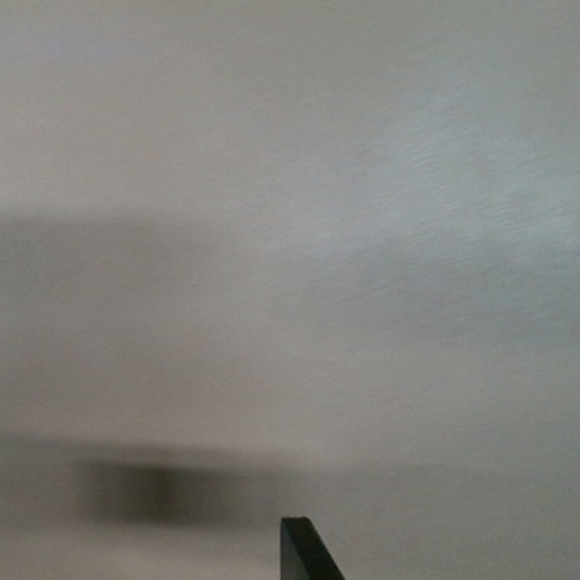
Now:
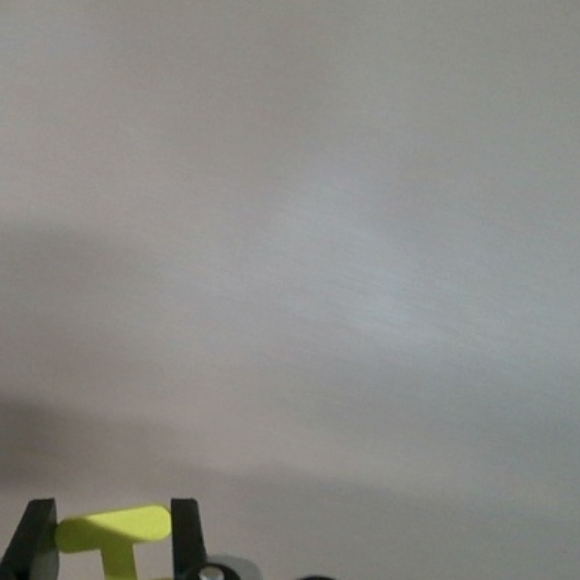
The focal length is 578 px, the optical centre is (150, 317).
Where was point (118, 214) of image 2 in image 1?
[195, 183]
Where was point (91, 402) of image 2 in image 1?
[205, 416]
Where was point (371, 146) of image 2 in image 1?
[511, 21]
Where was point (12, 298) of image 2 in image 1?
[88, 310]
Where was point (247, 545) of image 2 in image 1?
[428, 555]
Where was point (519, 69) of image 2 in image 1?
out of view
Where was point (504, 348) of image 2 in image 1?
out of view
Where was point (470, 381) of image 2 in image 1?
out of view
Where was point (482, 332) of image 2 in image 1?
out of view
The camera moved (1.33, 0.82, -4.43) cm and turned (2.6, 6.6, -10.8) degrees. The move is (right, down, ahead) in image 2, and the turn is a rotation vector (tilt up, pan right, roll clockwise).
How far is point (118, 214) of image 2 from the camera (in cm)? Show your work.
In image 1: (195, 183)
Lens distortion: small
Without the rotation = (195, 183) rotated by (-2.6, -6.6, 10.8) degrees = (150, 215)
Disparity in x = 150 - 118 = 32 px
Pixels from centre = 150 - 150 = 0 px
Depth = (focal length * move right - pixels from centre * move ahead) / disparity = (578 * 1.33 - 0 * (-4.43)) / 32 = (768.74 - 0) / 32 = 768.74 / 32 = 24.0 cm
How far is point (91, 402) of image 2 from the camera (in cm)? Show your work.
In image 1: (205, 416)
Lens distortion: small
Without the rotation = (205, 416) rotated by (-2.6, -6.6, 10.8) degrees = (117, 445)
Disparity in y = 445 - 402 = 43 px
Pixels from centre = 445 - 317 = 128 px
Depth = (focal length * move down - pixels from centre * move ahead) / disparity = (578 * 0.82 - 128 * (-4.43)) / 43 = (473.96 - (-567.04)) / 43 = 1041 / 43 = 24.2 cm
